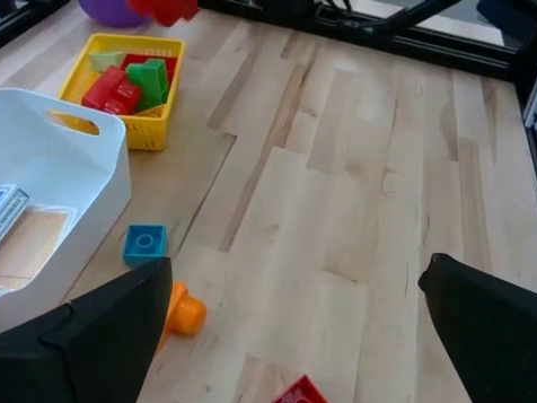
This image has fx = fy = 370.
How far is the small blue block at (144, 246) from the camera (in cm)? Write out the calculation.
Physical size ≈ 3.4 cm
Edges: (124, 246), (165, 246)
Size in pixels = 165 − 124 = 41 px
Distance from the camera = focal length × physical size ÷ size in pixels = 370 × 3.4 ÷ 41 = 30.7 cm
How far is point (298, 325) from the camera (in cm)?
30.5
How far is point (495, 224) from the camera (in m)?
0.392
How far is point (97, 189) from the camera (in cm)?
36.2
